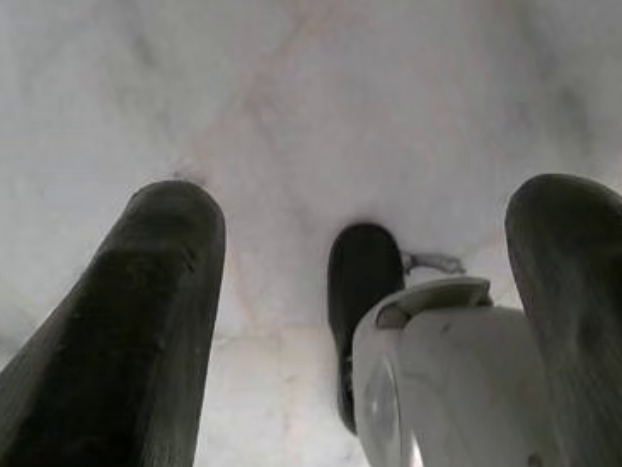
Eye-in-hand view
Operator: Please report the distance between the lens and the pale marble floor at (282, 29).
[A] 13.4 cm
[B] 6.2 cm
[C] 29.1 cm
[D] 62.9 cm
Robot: [D] 62.9 cm
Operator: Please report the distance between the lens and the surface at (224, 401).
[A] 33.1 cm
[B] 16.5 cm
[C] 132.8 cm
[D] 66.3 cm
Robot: [D] 66.3 cm
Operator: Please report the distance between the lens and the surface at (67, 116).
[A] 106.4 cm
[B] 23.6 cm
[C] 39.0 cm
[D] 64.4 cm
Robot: [D] 64.4 cm
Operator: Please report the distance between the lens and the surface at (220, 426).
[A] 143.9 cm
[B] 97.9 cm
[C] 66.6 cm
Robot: [C] 66.6 cm
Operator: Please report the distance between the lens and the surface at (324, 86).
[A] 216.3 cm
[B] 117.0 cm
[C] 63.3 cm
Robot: [C] 63.3 cm
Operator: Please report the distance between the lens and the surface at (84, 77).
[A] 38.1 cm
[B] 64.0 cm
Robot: [B] 64.0 cm
